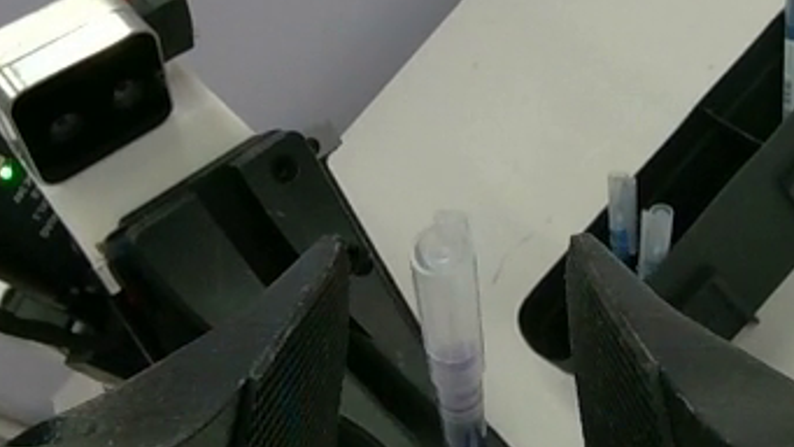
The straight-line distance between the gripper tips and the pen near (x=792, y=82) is 39.5 cm.
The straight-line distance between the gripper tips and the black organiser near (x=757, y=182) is 34.8 cm.
